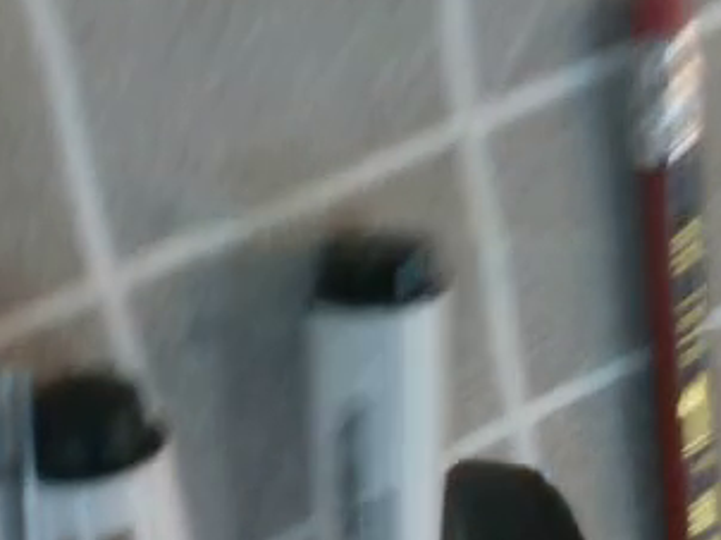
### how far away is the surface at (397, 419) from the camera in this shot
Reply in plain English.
Seen from the camera, the surface at (397, 419) lies at a depth of 0.186 m.

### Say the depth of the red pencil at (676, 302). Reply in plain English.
In camera coordinates, the red pencil at (676, 302) has a depth of 0.210 m.

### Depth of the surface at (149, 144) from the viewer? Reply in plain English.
The surface at (149, 144) lies at roughly 0.171 m from the camera.

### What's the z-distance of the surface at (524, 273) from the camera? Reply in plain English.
Judging by eye, the surface at (524, 273) is 0.203 m from the camera.

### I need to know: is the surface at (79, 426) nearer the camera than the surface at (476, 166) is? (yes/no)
yes

